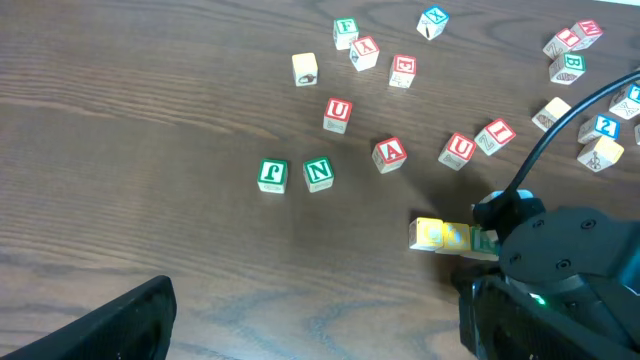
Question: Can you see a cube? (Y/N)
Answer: Y

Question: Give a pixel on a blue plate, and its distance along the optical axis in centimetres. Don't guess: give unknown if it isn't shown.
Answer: unknown

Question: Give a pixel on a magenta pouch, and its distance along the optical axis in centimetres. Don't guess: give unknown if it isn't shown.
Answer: unknown

